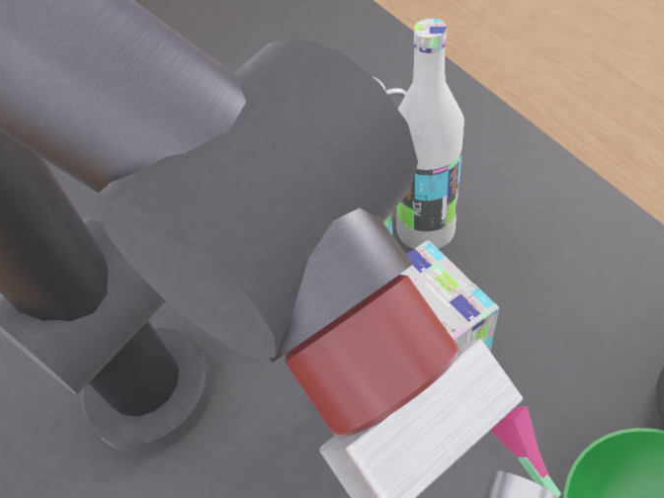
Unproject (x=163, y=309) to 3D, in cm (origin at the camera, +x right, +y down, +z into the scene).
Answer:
(-21.5, 7.7, 79.1)

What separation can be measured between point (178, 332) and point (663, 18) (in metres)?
2.27

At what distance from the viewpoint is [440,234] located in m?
0.78

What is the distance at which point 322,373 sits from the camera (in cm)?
27.6

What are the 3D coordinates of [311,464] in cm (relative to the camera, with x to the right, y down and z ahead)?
(-2.1, 22.7, 65.4)

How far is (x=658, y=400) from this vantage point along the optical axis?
64.8 centimetres

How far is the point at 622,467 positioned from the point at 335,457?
1.439 feet

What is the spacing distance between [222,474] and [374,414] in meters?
0.44

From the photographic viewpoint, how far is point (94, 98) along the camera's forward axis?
251 mm

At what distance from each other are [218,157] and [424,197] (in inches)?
19.17

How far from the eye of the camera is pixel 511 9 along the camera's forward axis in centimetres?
240.8

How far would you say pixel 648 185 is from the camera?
5.999 feet

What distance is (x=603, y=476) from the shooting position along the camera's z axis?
1.973 ft

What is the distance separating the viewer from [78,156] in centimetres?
26.5

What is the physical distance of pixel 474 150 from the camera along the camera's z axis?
89.8cm

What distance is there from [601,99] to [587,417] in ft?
5.50

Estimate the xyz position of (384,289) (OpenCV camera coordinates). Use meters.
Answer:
(0.024, 0.018, 0.280)
